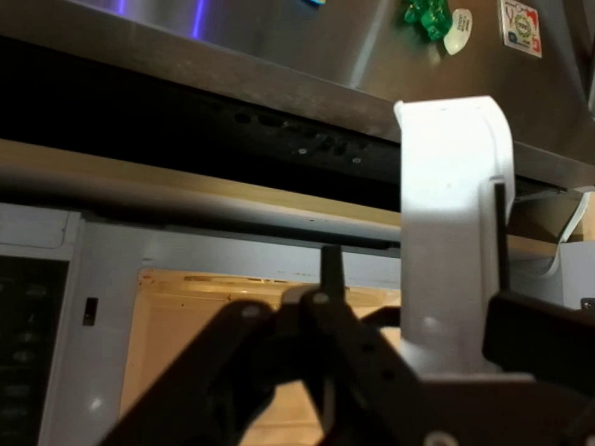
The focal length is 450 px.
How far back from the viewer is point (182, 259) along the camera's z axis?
41.8 centimetres

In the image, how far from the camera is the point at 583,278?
0.540 m

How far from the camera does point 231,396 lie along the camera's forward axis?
0.321ft

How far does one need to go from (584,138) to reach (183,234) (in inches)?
15.87

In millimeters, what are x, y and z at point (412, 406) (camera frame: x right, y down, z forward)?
(19, 31, 76)

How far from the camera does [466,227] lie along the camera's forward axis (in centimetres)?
15.9

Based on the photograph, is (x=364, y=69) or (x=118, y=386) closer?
(x=364, y=69)

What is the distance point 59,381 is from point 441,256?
0.331 metres

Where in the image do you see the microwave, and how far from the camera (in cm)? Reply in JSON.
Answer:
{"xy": [100, 352], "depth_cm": 38.3}

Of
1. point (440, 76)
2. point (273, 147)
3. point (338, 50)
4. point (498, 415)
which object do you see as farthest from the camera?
point (273, 147)

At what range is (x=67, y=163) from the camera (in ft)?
1.142

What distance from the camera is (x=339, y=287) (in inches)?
5.25

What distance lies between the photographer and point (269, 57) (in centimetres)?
31.0

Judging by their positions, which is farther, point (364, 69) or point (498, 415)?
point (364, 69)

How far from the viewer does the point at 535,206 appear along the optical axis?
0.576 m

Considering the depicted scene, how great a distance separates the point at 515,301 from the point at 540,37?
410 millimetres

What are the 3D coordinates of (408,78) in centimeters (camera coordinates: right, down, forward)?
(8.8, -11.5, 35.8)

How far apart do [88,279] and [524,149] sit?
0.405m
